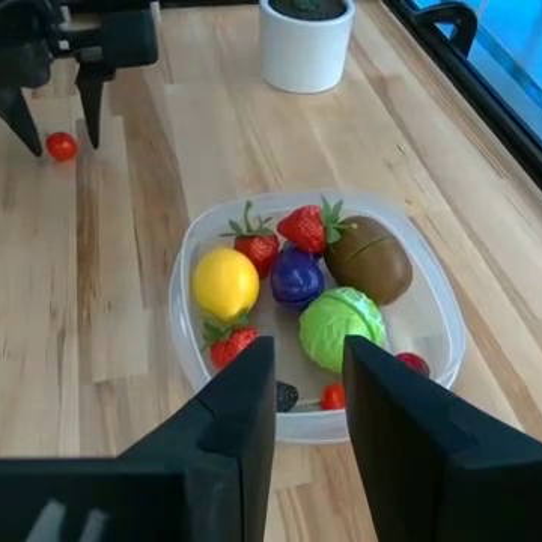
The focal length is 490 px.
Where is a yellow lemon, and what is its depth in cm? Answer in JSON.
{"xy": [225, 273], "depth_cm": 31.1}
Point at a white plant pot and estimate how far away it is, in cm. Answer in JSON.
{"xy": [301, 44], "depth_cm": 48.2}
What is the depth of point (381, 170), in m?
0.45
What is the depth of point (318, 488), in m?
0.28
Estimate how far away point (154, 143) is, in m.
0.46
